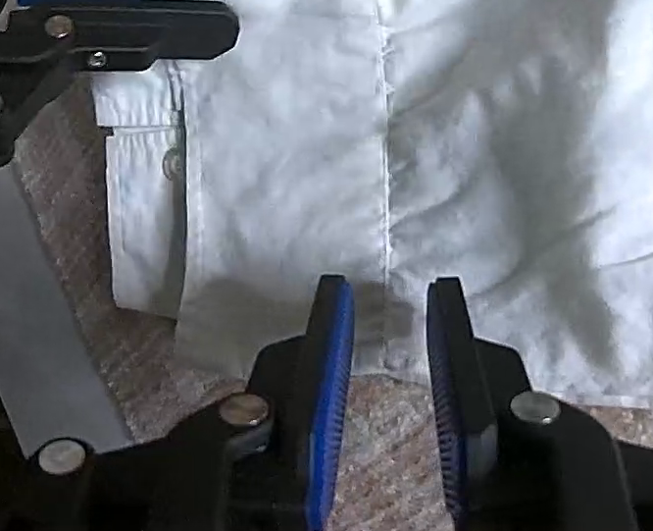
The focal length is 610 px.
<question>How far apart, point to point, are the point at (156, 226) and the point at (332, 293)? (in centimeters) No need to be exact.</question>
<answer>8 cm</answer>
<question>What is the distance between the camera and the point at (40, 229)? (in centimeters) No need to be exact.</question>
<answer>23 cm</answer>
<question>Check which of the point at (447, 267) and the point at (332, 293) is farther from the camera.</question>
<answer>The point at (447, 267)</answer>
